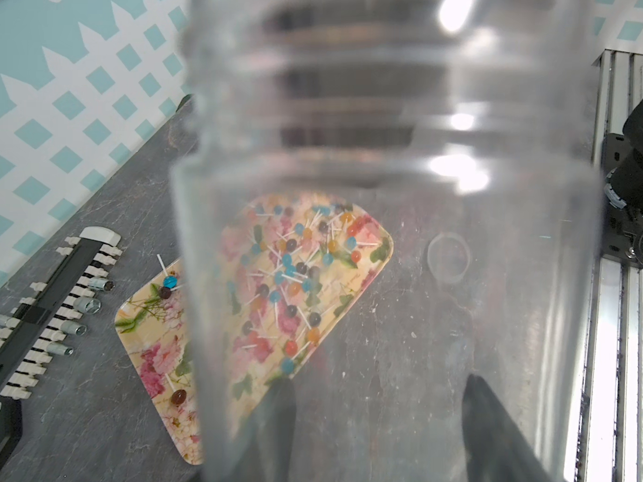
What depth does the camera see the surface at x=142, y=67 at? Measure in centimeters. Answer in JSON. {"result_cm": 60.9}
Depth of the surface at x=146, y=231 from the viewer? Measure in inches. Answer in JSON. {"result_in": 20.0}
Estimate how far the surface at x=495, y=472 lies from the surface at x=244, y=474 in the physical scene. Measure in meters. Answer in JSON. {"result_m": 0.053}
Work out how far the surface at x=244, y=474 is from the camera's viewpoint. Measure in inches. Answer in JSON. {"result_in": 2.9}
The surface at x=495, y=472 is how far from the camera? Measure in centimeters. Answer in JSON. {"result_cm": 6.3}
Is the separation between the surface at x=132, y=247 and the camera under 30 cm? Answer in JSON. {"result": false}
